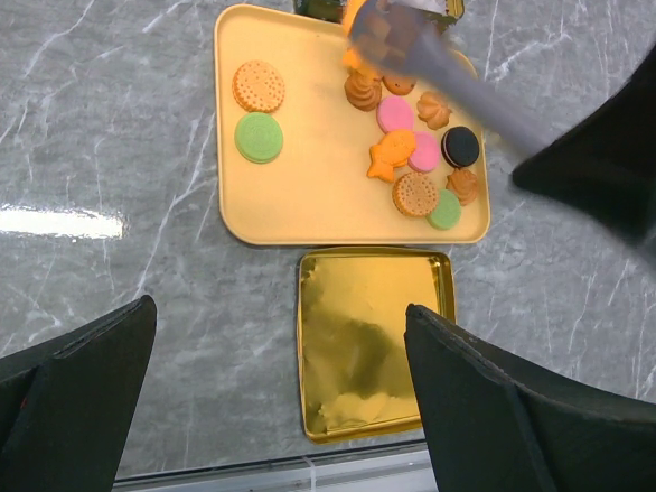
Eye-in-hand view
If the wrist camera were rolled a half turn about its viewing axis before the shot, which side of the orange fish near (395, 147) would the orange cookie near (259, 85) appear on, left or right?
right
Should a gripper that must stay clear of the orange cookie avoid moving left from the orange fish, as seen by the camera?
yes
